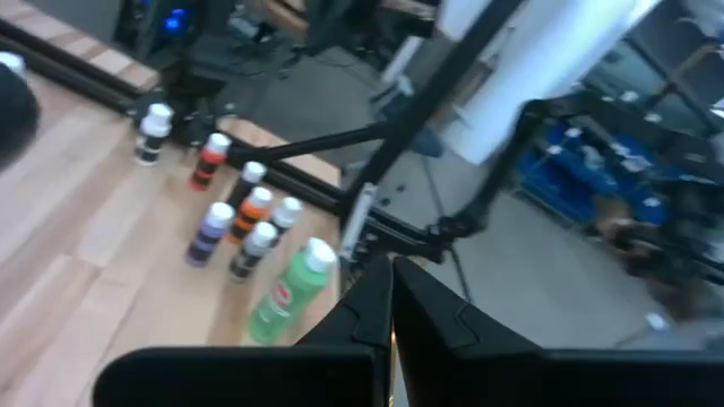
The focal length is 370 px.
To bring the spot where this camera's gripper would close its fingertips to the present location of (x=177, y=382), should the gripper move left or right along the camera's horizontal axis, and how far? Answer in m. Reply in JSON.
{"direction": "left", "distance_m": 0.028}

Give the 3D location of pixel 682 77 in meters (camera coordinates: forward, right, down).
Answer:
(4.252, 3.738, -1.522)

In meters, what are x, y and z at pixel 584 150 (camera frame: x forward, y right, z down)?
(4.677, 2.830, -0.722)

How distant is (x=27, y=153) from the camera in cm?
47.1

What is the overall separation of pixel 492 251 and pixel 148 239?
314.7 centimetres

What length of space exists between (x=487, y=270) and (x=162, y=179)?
2755 millimetres

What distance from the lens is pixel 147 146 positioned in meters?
0.543

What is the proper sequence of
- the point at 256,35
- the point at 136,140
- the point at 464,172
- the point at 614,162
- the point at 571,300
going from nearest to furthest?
the point at 136,140, the point at 256,35, the point at 571,300, the point at 464,172, the point at 614,162

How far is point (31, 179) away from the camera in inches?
17.65

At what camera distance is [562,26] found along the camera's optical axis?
3640 mm

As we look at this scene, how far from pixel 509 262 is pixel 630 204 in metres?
2.793

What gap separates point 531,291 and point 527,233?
3.851ft

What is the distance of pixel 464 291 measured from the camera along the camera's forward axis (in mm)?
2516

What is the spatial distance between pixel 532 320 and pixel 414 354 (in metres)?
3.100

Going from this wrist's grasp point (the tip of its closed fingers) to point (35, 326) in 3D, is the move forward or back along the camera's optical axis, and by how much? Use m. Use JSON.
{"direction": "forward", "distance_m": 0.240}

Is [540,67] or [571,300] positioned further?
[540,67]

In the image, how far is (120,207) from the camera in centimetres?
49.2

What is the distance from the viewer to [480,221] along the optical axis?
78.2 centimetres

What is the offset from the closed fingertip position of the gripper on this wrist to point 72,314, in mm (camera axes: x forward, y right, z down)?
(263, -310, 92)

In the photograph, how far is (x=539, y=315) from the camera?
2.887 metres

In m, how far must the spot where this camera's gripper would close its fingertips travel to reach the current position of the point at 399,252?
0.734

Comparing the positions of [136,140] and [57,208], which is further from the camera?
[136,140]

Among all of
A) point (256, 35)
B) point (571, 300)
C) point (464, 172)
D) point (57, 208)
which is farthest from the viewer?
point (464, 172)

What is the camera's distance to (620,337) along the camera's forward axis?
3.545 m

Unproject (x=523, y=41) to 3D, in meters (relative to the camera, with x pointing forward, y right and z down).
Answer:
(3.910, 1.709, -1.784)

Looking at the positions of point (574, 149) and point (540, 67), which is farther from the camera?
point (574, 149)

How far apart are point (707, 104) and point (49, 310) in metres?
6.057
